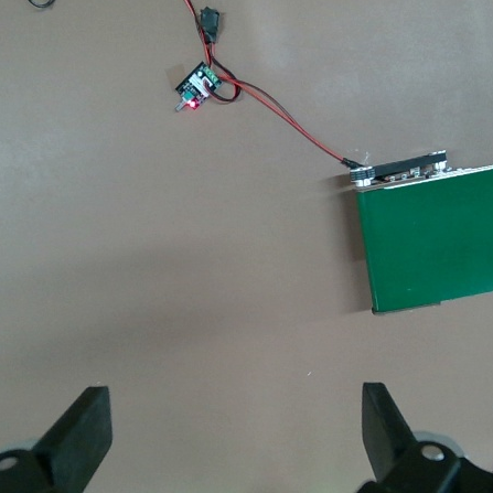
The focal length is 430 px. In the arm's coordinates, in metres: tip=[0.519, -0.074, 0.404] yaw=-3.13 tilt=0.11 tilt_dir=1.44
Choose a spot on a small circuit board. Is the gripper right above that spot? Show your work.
Small circuit board: pixel (202, 82)
Going straight down, the gripper lands at: (262, 219)
Error right in the picture: about -0.071 m
Error up in the picture: about 0.175 m
Picture right, in the arm's axes = (cos(yaw), sin(yaw)) = (cos(-3.13), sin(-3.13)) = (-1.000, -0.012)
Picture up, in the arm's axes = (-sin(yaw), cos(yaw)) = (0.012, -1.000)
Move = error right * picture right + error up * picture up = -0.071 * (-1.000, -0.012) + 0.175 * (0.012, -1.000) = (0.073, -0.174) m
New position = tip + move = (0.519, -0.074) + (0.073, -0.174) = (0.592, -0.248) m
Length of the move = sqrt(0.073^2 + (-0.174)^2) = 0.189 m
Lined up (within 0.02 m)? 0.189 >= 0.02, so no
